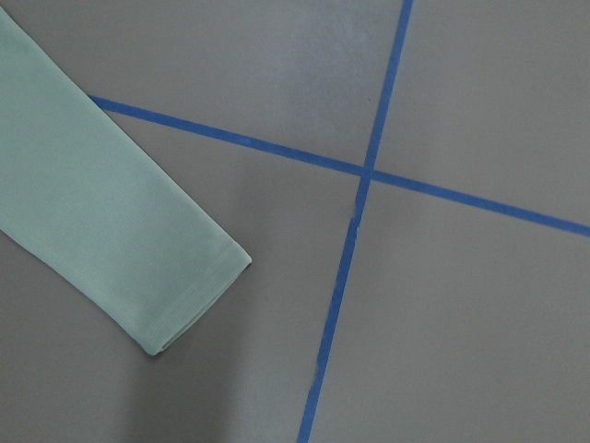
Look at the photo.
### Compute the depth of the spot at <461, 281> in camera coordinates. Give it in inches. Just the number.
15.8

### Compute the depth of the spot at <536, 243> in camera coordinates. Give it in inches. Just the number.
16.2

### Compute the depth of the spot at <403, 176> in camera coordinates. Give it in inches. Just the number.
16.2

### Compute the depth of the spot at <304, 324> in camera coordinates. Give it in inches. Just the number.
15.4

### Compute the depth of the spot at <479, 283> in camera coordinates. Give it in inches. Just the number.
15.9

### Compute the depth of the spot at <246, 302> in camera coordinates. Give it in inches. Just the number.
15.4

